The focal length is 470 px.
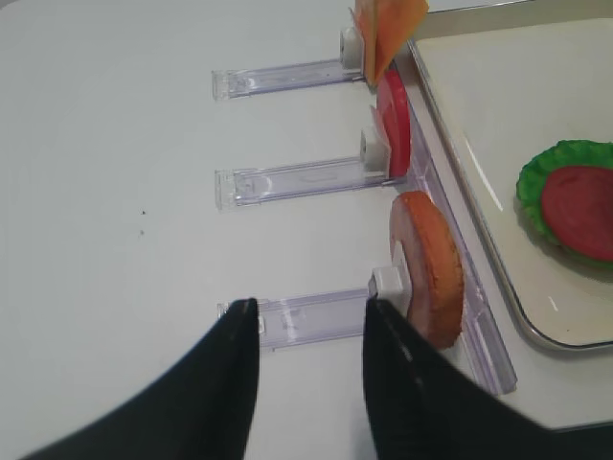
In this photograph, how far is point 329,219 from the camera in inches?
15.39

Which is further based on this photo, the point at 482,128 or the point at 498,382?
the point at 482,128

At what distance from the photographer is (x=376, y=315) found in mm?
106

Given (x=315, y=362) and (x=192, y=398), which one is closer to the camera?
(x=192, y=398)

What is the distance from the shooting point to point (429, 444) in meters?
0.066

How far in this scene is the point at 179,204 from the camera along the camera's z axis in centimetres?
41.6

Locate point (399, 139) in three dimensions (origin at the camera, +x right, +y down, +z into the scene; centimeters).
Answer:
(7.0, -5.3, 35.8)

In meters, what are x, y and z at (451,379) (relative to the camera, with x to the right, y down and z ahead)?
(0.025, 0.029, 0.080)

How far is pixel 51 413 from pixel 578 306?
0.367m

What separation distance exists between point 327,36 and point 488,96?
0.196 meters

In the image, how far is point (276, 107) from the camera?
47.5 centimetres

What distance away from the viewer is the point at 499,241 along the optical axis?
0.356 m

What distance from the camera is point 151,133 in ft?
1.538

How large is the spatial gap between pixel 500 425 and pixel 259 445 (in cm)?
26.5

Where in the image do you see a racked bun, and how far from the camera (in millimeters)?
(428, 269), 246 millimeters

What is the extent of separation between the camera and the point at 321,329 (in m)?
0.336

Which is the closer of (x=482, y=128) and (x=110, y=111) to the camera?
(x=482, y=128)

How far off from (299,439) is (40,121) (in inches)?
16.22
